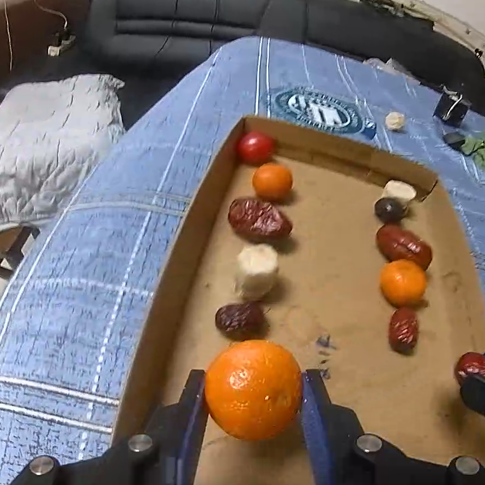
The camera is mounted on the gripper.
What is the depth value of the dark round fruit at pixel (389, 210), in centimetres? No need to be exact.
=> Estimated at 26cm.
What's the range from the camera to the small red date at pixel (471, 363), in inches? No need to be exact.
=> It's about 5in away.
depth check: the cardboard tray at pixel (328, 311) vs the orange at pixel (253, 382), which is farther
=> It would be the cardboard tray.
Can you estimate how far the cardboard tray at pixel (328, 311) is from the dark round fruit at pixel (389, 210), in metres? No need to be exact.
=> About 0.11m.
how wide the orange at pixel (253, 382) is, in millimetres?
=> 31mm wide.
